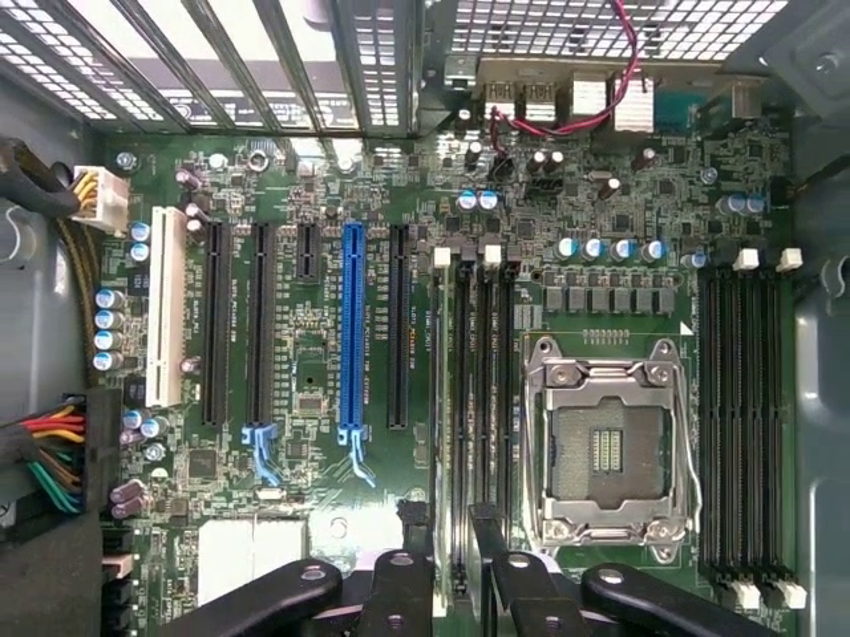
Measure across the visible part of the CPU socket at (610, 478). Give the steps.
Real size ≈ 8.4 cm
Opposite edges: (610, 544), (612, 359)
Apparent size = sqrt((612 - 610)^2 + (544 - 359)^2) = 185 px
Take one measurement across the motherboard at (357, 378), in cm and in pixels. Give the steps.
Real size ≈ 32.2 cm
Opposite edges: (101, 380), (792, 375)
Apparent size = sqrt((792 - 101)^2 + (380 - 375)^2) = 691 px
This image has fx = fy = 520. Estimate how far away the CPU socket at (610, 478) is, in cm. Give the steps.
Depth = focal length * real size / apparent size = 520 * 8.4 / 185 = 23.6 cm
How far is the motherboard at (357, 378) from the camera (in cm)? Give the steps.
Depth = focal length * real size / apparent size = 520 * 32.2 / 691 = 24.2 cm
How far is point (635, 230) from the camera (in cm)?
24.8
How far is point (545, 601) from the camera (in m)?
0.09
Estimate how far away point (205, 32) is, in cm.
16.5
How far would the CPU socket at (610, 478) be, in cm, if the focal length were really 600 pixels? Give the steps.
Depth = focal length * real size / apparent size = 600 * 8.4 / 185 = 27.2 cm
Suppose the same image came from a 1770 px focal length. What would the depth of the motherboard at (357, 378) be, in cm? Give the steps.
Depth = focal length * real size / apparent size = 1770 * 32.2 / 691 = 82.5 cm
